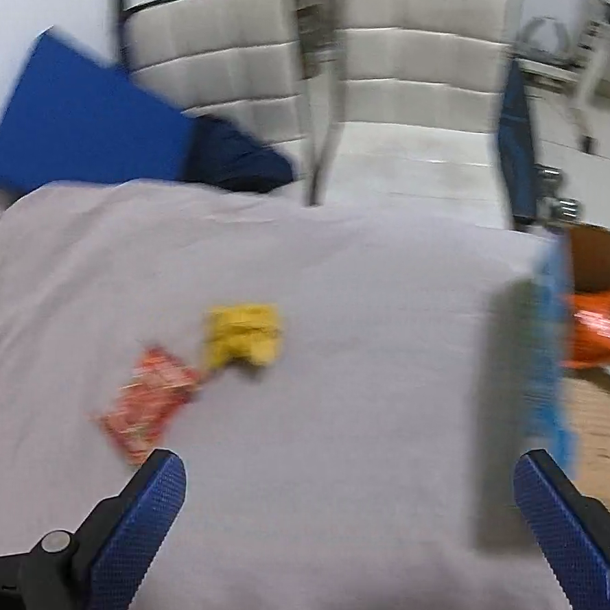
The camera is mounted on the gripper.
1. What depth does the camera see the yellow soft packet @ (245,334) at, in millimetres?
416 mm, roughly.
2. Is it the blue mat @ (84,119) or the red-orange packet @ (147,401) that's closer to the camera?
The red-orange packet is nearer.
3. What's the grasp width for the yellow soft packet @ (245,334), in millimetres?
It's about 61 mm across.
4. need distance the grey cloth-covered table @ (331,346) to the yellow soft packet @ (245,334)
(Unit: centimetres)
8.8 cm or so.
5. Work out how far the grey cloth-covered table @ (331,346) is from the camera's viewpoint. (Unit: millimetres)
430 mm, roughly.
